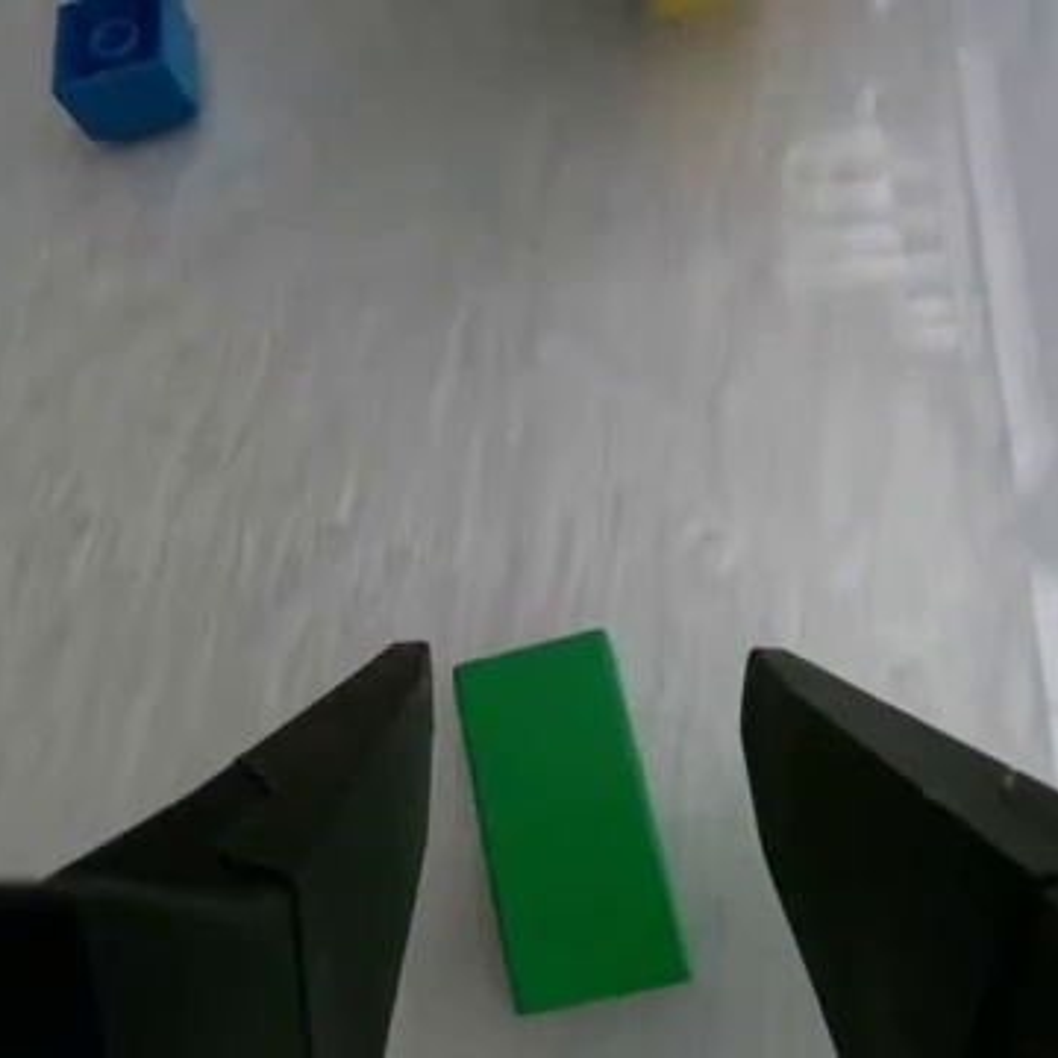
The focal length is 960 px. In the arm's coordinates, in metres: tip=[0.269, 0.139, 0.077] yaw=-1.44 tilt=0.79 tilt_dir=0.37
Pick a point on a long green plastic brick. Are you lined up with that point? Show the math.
Long green plastic brick: pixel (568, 818)
Spot straight below the gripper: (647, 772)
Gap right in the picture ~ -0.014 m
Gap up in the picture ~ -0.007 m
Picture right, in the arm's axes = (cos(yaw), sin(yaw)) = (cos(-1.44), sin(-1.44)) = (0.130, -0.991)
Picture up, in the arm's axes = (-sin(yaw), cos(yaw)) = (0.991, 0.130)
Move = gap right * picture right + gap up * picture up = -0.014 * (0.130, -0.991) + (-0.007) * (0.991, 0.130) = (-0.009, 0.013) m
Goal = tip + move = (0.269, 0.139) + (-0.009, 0.013) = (0.260, 0.152) m
Length of the move = sqrt((-0.009)**2 + 0.013**2) = 0.016 m
Lined up (within 0.02 m)? 0.016 < 0.02, so yes
